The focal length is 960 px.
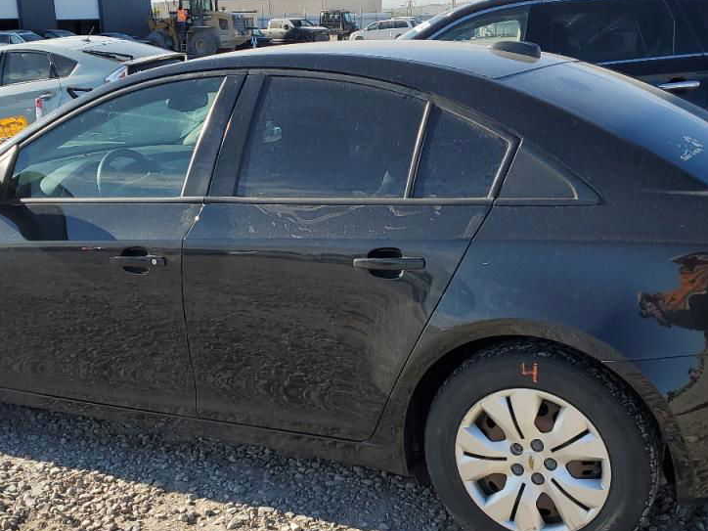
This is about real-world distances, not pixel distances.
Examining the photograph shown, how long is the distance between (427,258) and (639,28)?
201 inches

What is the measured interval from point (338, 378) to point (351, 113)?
935 millimetres

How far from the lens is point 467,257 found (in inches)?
120

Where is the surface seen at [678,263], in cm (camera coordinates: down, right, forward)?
(-1, 95, 280)

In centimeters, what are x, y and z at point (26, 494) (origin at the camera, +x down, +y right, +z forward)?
(91, -130, 379)

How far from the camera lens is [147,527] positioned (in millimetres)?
3497

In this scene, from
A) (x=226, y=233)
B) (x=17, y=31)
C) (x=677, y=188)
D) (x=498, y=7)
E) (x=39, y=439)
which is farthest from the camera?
(x=17, y=31)

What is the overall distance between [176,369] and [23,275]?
0.80 meters

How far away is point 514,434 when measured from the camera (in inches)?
118

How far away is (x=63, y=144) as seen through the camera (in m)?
3.96

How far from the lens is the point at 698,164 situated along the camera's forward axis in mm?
3045

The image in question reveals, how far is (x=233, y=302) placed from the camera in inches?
136

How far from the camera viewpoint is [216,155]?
358cm

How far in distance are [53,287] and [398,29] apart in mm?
35761

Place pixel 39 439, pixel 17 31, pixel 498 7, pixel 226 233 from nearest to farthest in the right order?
pixel 226 233, pixel 39 439, pixel 498 7, pixel 17 31

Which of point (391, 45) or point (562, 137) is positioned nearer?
point (562, 137)

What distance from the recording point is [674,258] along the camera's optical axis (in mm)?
2807

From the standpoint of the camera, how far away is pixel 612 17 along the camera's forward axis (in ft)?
24.7

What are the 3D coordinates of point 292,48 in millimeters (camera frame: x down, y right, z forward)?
(-843, -237, 3748)

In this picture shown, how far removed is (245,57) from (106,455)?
5.89 ft

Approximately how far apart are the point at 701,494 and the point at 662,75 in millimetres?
5028

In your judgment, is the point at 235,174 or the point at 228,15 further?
the point at 228,15

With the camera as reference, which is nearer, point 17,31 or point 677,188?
point 677,188
